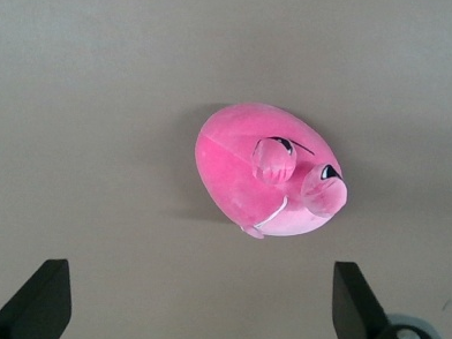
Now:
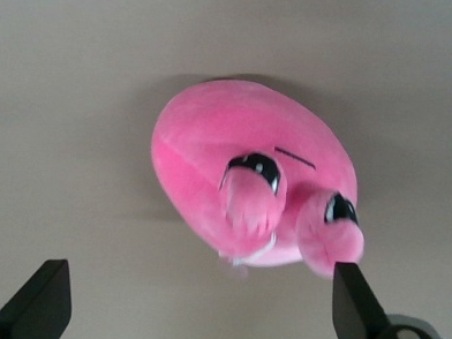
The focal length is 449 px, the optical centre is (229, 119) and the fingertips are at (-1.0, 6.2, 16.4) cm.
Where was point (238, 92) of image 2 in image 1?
[261, 107]
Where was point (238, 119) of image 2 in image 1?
[262, 121]
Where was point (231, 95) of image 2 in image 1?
[256, 108]
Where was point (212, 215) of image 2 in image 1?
[242, 186]
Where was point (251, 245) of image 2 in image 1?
[270, 205]
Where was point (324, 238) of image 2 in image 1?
[321, 188]
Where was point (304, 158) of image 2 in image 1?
[307, 148]
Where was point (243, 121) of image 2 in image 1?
[266, 122]
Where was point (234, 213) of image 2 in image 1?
[263, 165]
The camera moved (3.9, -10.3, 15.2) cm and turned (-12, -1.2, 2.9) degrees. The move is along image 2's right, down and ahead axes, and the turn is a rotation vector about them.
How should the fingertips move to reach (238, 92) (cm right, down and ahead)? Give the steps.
In image 1: (261, 107)
Lens distortion: small
Corrected for the turn = (261, 107) rotated by (12, 1.2, -2.9) degrees = (268, 9)
Disparity in y = 9 - 92 = -83 px
Pixels from centre = 9 - 119 = -110 px
Depth = (focal length · move down - pixels from centre · move ahead) / disparity = (449 · (-10.3) - (-110) · 15.2) / (-83) = (-4624.7 - (-1672)) / (-83) = -2952.7 / (-83) = 35.6 cm
Right of the camera = (x - centre x) · depth / focal length = (238 - 229) · 35.6 / 449 = 0.7 cm
Down from the camera = (y - centre y) · depth / focal length = (92 - 119) · 35.6 / 449 = -2.1 cm
Offset = (right, down, depth) - fingertips = (0.7, -2.1, 35.6) - (-1.0, 6.2, 16.4) = (1.7, -8.3, 19.2) cm
Between the fingers? no
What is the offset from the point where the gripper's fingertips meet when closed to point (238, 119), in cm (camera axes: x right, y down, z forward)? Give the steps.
In image 1: (262, 121)
Lens distortion: small
Corrected for the turn = (262, 121) rotated by (12, 1.2, -2.9) degrees = (270, 24)
Disparity in y = 24 - 119 = -95 px
Pixels from centre = 24 - 119 = -95 px
Depth = (focal length · move down - pixels from centre · move ahead) / disparity = (449 · (-10.3) - (-95) · 15.2) / (-95) = (-4624.7 - (-1444)) / (-95) = -3180.7 / (-95) = 33.5 cm
Right of the camera = (x - centre x) · depth / focal length = (238 - 229) · 33.5 / 449 = 0.7 cm
Down from the camera = (y - centre y) · depth / focal length = (119 - 119) · 33.5 / 449 = 0.0 cm
Offset = (right, down, depth) - fingertips = (0.7, 0.0, 33.5) - (-1.0, 6.2, 16.4) = (1.7, -6.2, 17.1) cm
Between the fingers? no
